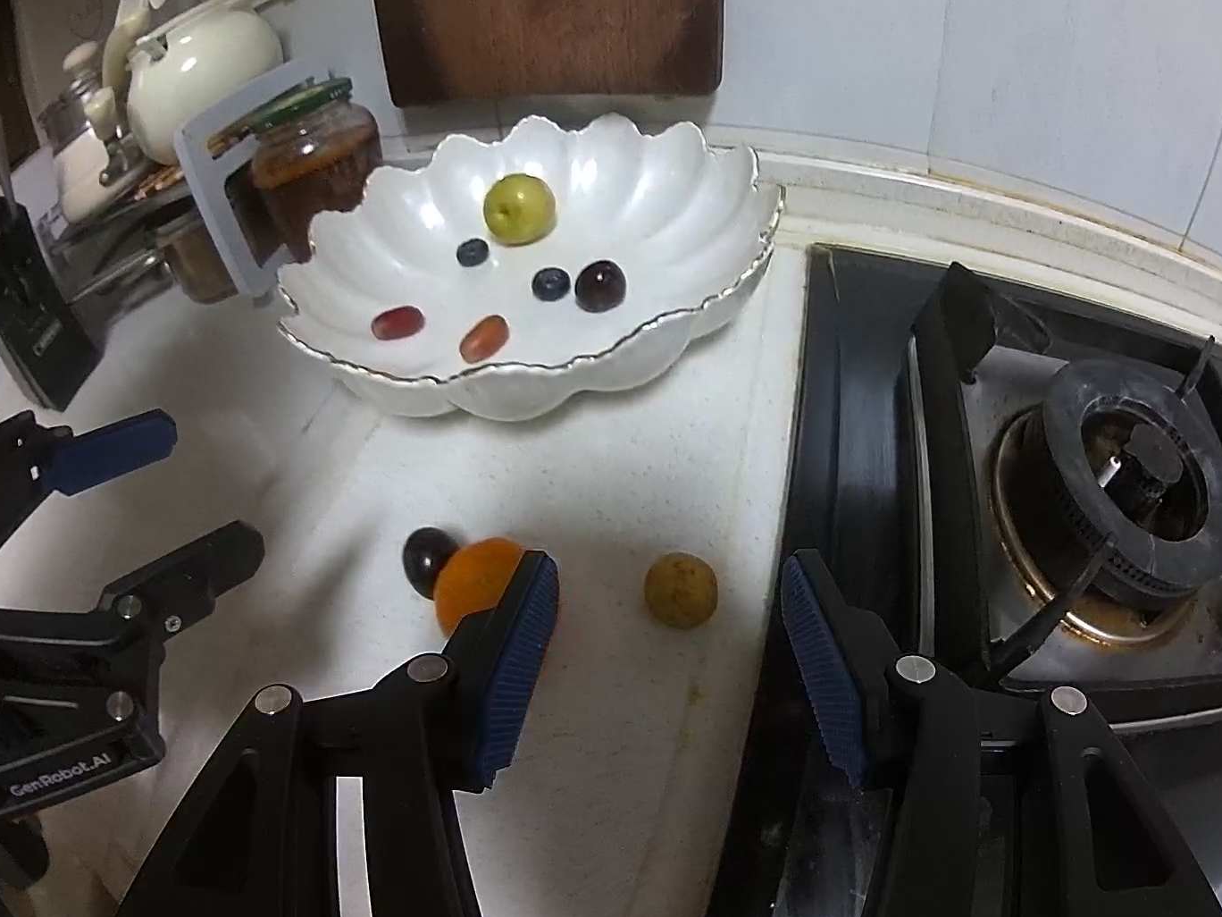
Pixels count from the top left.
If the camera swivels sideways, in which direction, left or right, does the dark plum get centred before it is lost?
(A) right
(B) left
B
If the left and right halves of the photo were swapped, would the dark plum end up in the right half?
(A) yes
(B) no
A
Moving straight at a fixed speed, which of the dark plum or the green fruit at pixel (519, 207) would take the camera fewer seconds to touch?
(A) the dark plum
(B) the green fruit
A
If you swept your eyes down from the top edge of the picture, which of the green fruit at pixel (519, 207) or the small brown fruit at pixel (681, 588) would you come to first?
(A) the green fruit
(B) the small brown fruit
A
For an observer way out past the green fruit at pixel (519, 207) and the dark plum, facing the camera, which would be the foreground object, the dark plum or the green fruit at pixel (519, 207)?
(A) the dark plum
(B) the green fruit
B
